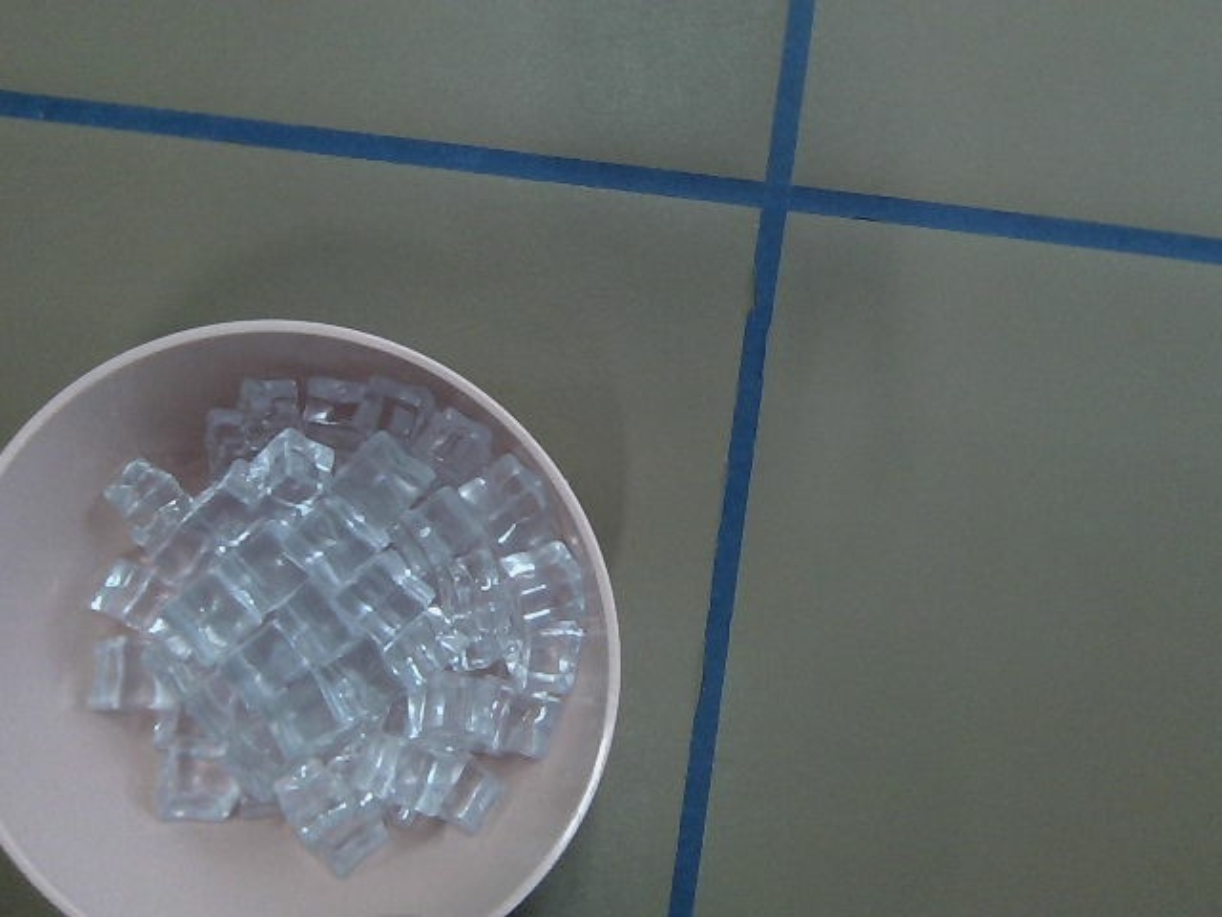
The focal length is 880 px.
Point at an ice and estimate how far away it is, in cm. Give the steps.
Pixel: (125, 686)
Edges: (130, 637), (130, 709)
Apparent span = 709 − 637 = 72 px
Real span ≈ 2.6 cm
Depth = focal length × real span ÷ apparent span = 880 × 2.6 ÷ 72 = 31.8 cm
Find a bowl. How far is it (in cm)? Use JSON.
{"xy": [83, 831], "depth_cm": 28.8}
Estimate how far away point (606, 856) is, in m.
0.363
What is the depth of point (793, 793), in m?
0.362
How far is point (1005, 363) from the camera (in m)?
0.352
